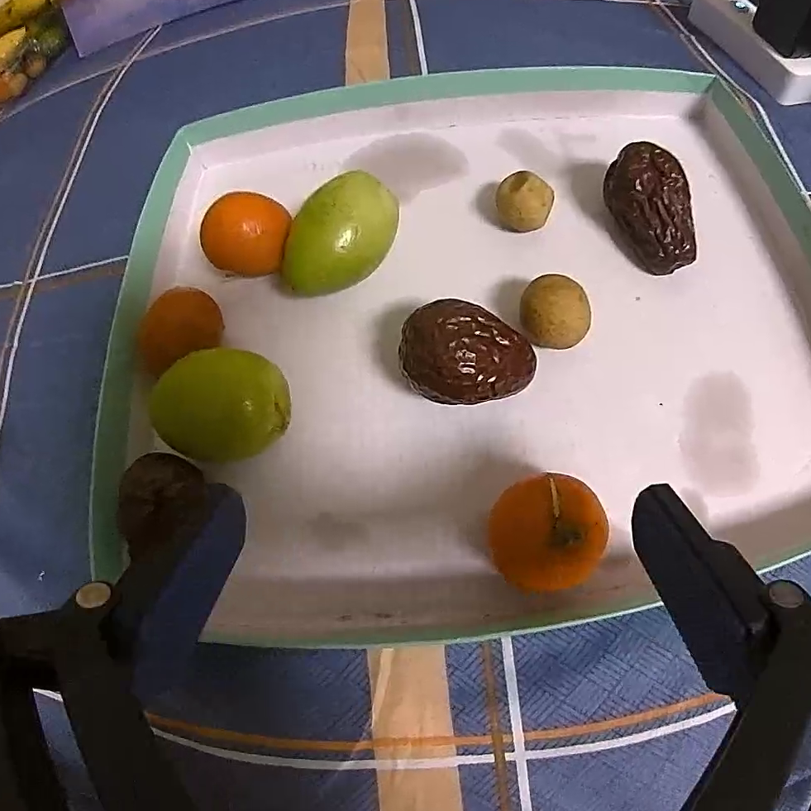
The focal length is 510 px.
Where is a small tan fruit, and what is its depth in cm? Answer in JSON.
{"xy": [554, 312], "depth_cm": 16.6}
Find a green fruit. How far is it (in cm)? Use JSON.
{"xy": [219, 406], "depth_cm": 14.7}
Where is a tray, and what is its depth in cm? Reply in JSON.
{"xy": [733, 379], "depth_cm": 17.1}
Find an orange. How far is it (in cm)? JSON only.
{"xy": [241, 234], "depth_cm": 18.1}
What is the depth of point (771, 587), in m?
0.07
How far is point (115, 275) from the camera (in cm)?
21.7
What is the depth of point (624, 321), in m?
0.18
